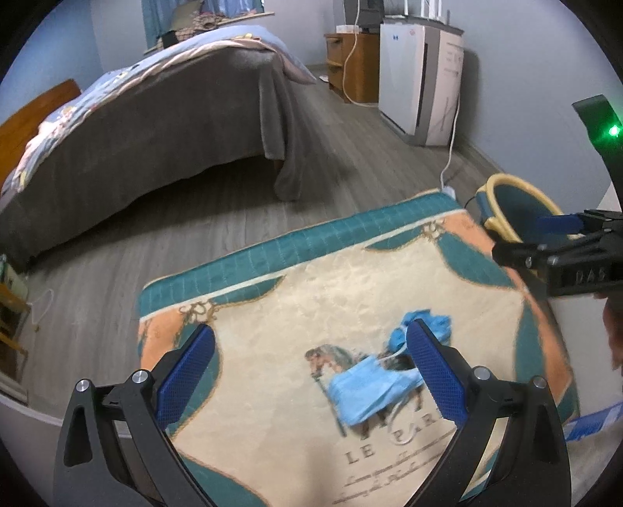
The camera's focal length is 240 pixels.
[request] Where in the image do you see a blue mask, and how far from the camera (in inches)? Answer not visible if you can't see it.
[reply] (x=370, y=392), 7.0 inches
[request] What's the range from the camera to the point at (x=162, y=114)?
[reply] 19.0 inches
